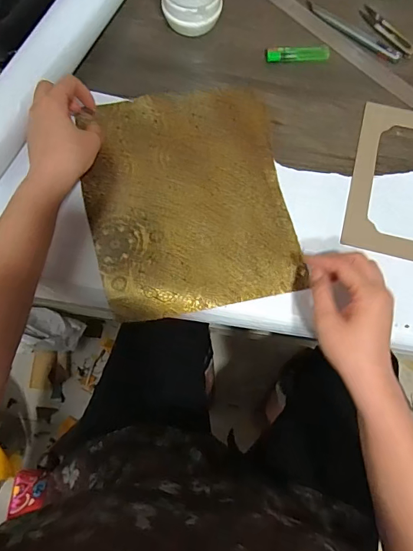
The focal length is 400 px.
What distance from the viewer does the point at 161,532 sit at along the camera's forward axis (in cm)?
27.4

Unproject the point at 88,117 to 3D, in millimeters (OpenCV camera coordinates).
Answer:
(-149, -200, 498)

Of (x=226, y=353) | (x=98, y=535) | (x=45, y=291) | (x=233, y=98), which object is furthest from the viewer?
(x=226, y=353)

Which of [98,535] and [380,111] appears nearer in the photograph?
[98,535]

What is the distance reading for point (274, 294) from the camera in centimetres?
45.3

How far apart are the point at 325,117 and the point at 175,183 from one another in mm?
216

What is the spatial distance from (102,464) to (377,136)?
526 millimetres

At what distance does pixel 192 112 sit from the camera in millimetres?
501

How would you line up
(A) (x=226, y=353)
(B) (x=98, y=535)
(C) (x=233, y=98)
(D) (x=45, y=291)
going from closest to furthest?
(B) (x=98, y=535)
(D) (x=45, y=291)
(C) (x=233, y=98)
(A) (x=226, y=353)

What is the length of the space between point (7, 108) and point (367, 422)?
1.612 ft

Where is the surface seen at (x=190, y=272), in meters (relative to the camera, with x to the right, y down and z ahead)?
(-0.018, -0.004, 0.454)

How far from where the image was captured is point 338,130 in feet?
1.67

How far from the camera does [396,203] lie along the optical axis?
484 millimetres

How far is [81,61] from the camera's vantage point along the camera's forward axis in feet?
1.67

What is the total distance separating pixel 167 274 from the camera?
453mm

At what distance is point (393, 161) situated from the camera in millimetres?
490

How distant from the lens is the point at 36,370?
1.09 m

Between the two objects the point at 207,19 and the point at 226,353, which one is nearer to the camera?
the point at 207,19

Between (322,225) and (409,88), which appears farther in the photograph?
(409,88)

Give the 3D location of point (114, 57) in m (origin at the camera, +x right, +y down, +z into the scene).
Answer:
(-0.123, -0.291, 0.522)

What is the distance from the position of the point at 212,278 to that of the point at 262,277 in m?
0.06

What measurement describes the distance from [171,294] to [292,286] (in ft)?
0.45

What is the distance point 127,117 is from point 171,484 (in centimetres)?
41.3
